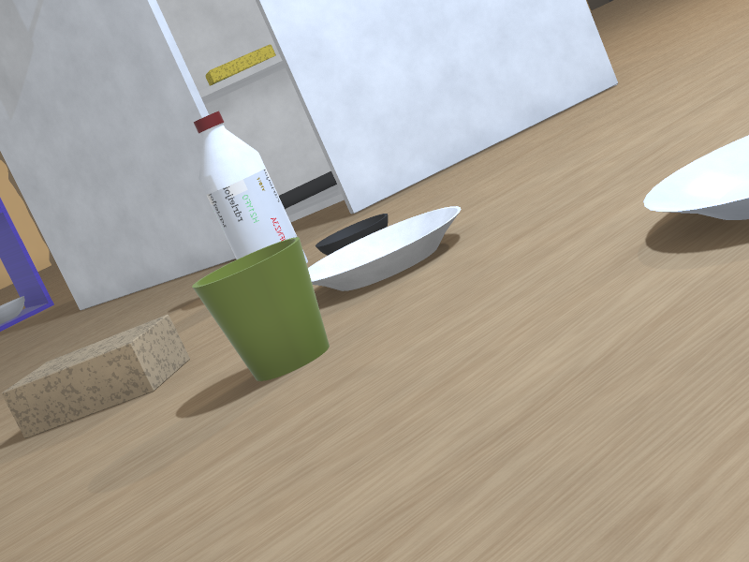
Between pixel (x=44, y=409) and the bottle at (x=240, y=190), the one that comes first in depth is pixel (x=44, y=409).
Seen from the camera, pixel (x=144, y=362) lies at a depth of 858 millimeters.
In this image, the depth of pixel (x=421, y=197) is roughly 1303 millimeters.
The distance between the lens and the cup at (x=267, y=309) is 704 millimeters.
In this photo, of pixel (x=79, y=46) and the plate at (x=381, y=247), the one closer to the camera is the plate at (x=381, y=247).
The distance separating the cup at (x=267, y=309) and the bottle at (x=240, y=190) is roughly 458 millimeters.
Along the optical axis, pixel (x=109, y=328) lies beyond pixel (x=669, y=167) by 553 millimeters.
